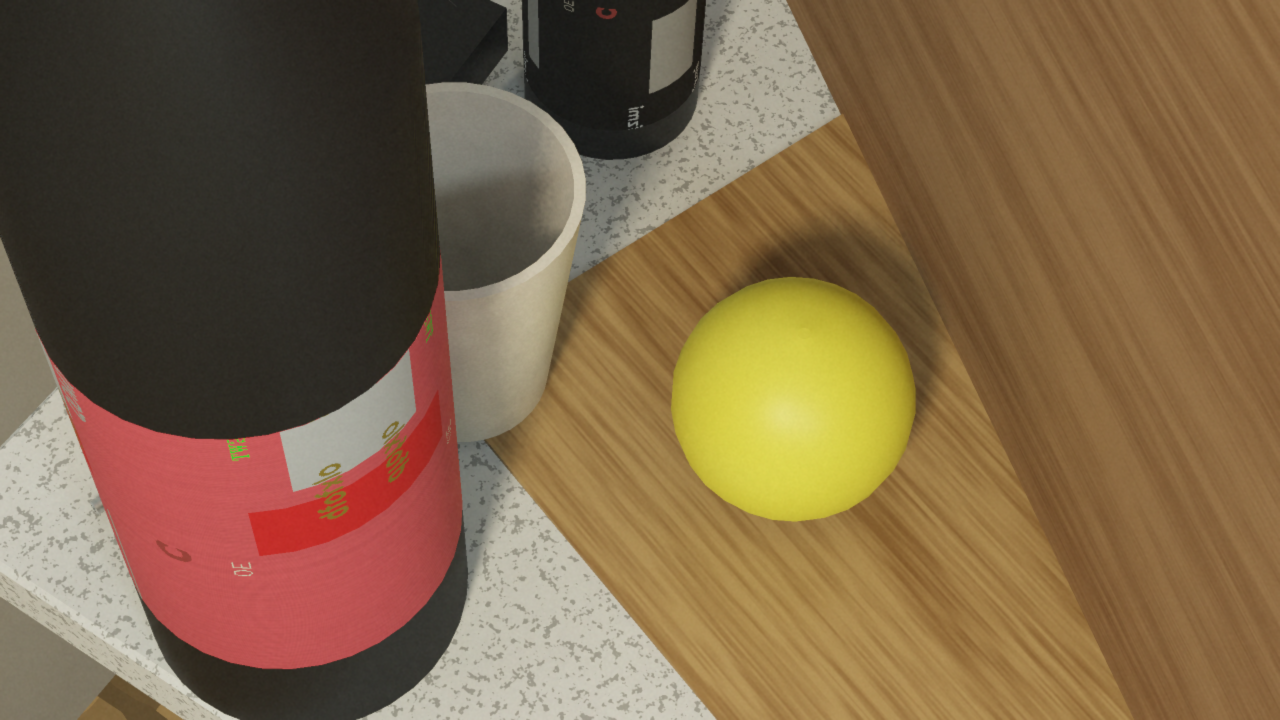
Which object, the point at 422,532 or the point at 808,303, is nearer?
the point at 422,532

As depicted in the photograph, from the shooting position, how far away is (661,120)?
2.194 feet

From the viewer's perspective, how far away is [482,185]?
0.602 metres

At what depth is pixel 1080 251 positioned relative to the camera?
53.5 cm

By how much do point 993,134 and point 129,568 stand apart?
0.816 feet

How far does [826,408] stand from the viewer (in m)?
0.559

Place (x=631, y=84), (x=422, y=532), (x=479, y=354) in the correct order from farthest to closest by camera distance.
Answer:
(x=631, y=84) > (x=479, y=354) > (x=422, y=532)

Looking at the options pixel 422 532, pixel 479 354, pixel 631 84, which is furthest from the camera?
pixel 631 84

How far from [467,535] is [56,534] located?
0.114 m

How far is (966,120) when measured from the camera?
0.586 m

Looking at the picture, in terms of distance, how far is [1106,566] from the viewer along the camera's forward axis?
57.2 centimetres

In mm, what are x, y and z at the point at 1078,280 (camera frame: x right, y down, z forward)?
(110, -20, 541)

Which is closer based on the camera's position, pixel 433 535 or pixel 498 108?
pixel 433 535

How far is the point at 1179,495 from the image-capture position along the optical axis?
516mm

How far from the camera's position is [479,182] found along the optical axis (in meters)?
0.601

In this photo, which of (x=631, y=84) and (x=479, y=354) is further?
(x=631, y=84)

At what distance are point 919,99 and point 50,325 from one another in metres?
0.280

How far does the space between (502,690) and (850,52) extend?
0.740 ft

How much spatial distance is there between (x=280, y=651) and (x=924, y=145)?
0.235 m

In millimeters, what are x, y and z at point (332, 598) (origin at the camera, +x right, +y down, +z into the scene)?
(-73, 57, 514)

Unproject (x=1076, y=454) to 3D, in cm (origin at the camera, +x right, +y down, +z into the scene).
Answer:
(11.5, 2.5, 57.2)

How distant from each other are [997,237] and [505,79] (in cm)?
18.5

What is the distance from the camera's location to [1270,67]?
423 mm
